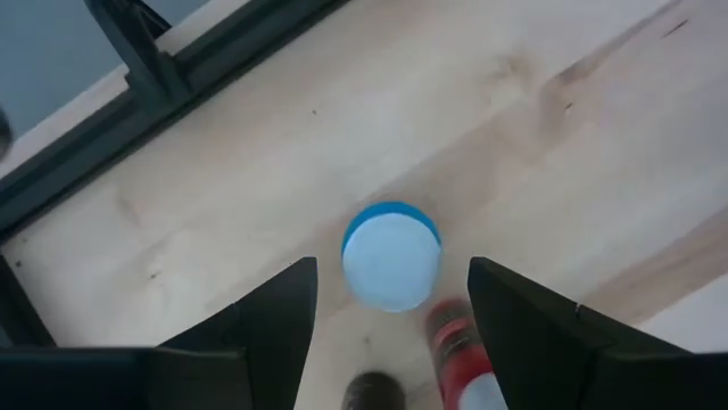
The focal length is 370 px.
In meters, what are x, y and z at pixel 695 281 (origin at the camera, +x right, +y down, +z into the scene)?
(0.170, 0.038, 0.188)

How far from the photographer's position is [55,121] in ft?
0.67

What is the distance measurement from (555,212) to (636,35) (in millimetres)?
100

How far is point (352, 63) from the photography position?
200 mm

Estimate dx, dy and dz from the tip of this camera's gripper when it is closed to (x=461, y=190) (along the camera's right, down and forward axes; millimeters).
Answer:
(40, -28, 87)

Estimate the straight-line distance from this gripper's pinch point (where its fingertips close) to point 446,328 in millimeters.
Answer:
69

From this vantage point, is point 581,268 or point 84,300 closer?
point 581,268

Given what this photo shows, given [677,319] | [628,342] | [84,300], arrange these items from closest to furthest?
[628,342] < [677,319] < [84,300]

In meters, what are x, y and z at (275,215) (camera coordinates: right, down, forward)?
(-0.050, 0.004, 0.205)

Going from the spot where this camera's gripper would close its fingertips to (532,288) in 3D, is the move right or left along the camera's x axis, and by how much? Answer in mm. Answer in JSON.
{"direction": "right", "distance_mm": 27}

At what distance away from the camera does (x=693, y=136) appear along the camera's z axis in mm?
187

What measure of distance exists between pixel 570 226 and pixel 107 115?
0.25 m

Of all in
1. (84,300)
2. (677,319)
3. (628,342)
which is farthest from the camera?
(84,300)

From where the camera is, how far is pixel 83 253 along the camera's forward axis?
21.4cm

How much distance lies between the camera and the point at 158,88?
0.18 metres

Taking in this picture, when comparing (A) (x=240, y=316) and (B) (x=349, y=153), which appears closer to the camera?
(A) (x=240, y=316)

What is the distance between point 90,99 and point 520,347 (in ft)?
0.79

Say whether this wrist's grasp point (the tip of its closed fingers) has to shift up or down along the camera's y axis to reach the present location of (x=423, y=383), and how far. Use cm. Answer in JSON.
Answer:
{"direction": "down", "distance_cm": 7.6}

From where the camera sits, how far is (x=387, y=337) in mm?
201

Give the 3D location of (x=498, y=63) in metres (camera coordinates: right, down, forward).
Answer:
(0.070, -0.077, 0.194)

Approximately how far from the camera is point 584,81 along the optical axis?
0.19 m

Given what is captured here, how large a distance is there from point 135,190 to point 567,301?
0.730ft

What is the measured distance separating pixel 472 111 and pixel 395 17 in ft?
0.22

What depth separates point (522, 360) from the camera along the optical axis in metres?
0.08

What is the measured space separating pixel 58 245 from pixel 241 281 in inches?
4.48

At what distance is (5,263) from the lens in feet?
0.71

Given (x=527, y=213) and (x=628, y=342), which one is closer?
(x=628, y=342)
